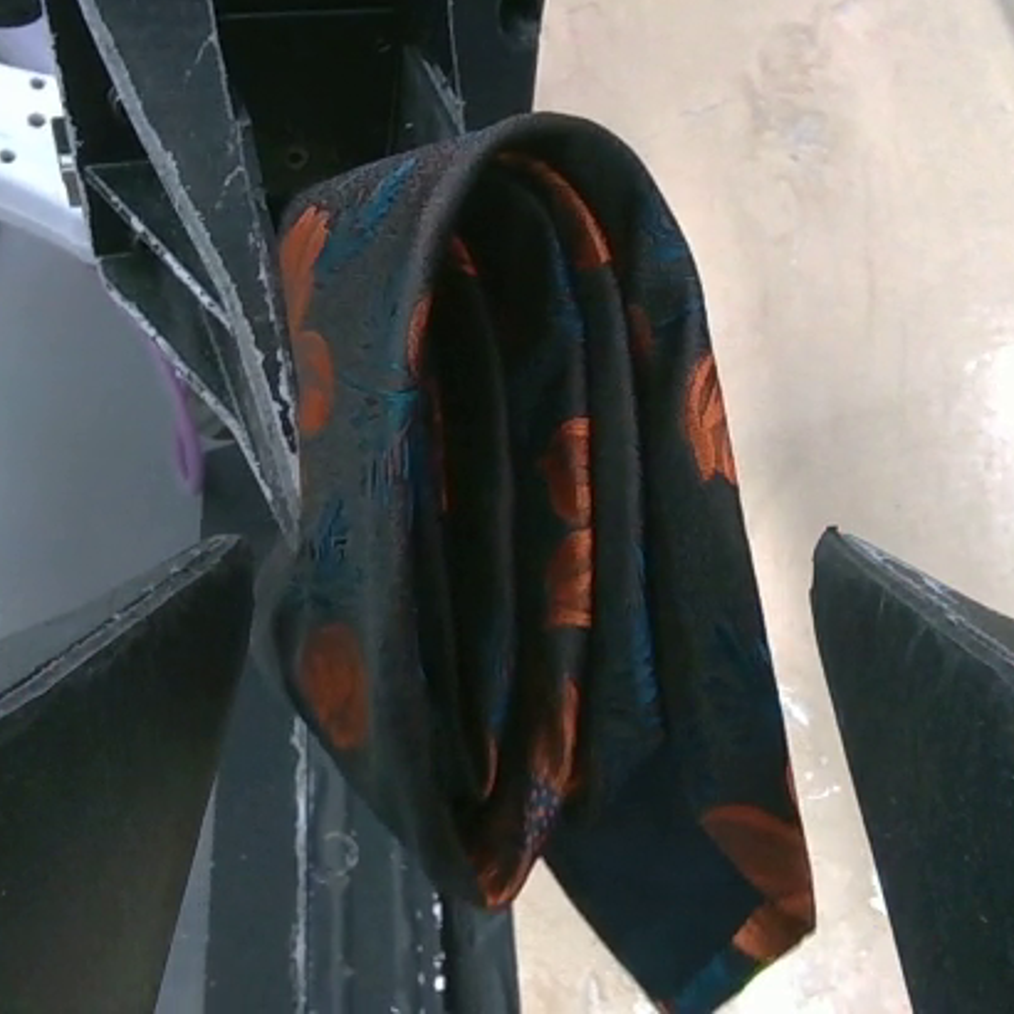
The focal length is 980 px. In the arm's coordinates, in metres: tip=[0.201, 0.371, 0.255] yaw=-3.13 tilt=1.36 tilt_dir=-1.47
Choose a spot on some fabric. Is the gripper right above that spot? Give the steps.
Fabric: pixel (513, 624)
Where the gripper would land: (527, 552)
Offset right in the picture: about 0.005 m
Offset up in the picture: about -0.016 m
Picture right, in the arm's axes = (cos(yaw), sin(yaw)) = (cos(-3.13), sin(-3.13)) = (-1.000, -0.012)
Picture up, in the arm's axes = (-sin(yaw), cos(yaw)) = (0.012, -1.000)
Move = offset right * picture right + offset up * picture up = 0.005 * (-1.000, -0.012) + (-0.016) * (0.012, -1.000) = (-0.005, 0.016) m
Target = tip + move = (0.201, 0.371) + (-0.005, 0.016) = (0.196, 0.387) m
Length of the move = sqrt((-0.005)^2 + 0.016^2) = 0.017 m
Lined up (within 0.02 m)? 0.017 < 0.02, so yes
